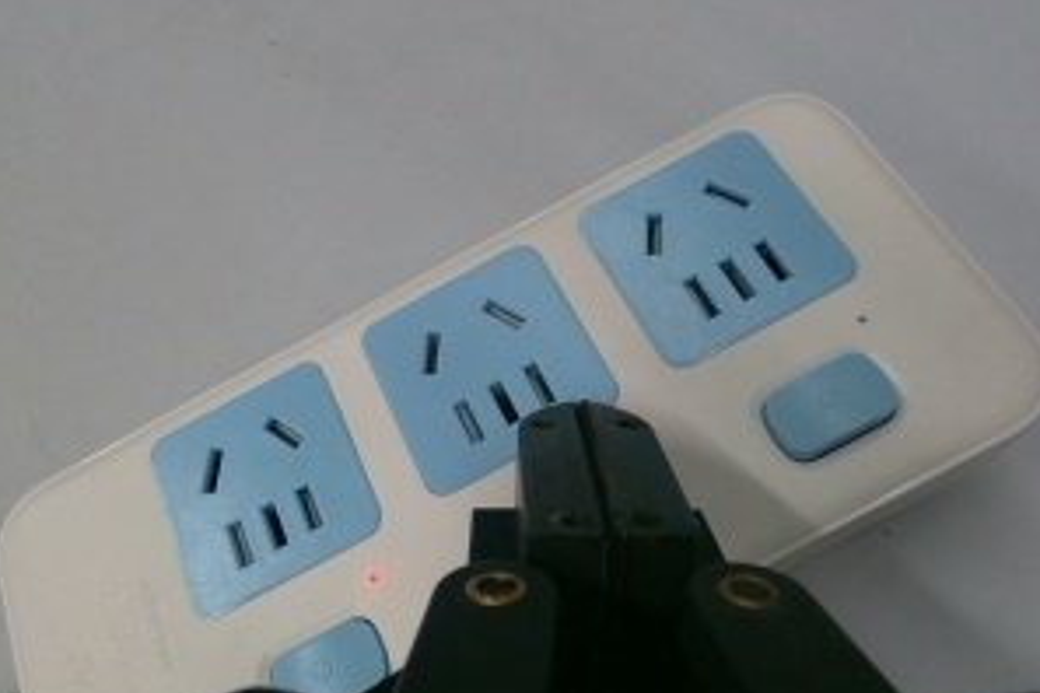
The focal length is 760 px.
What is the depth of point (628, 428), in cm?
9.4
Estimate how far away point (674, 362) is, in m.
0.118
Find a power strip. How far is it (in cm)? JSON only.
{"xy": [744, 295], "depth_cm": 11.9}
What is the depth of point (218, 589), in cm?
12.1
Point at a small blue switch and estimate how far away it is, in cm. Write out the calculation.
Pixel: (831, 404)
Opposite edges: (776, 435), (884, 377)
Apparent size = sqrt((884 - 776)^2 + (435 - 377)^2) = 123 px
Real size: about 1.8 cm
Depth = focal length * real size / apparent size = 760 * 1.8 / 123 = 11.1 cm
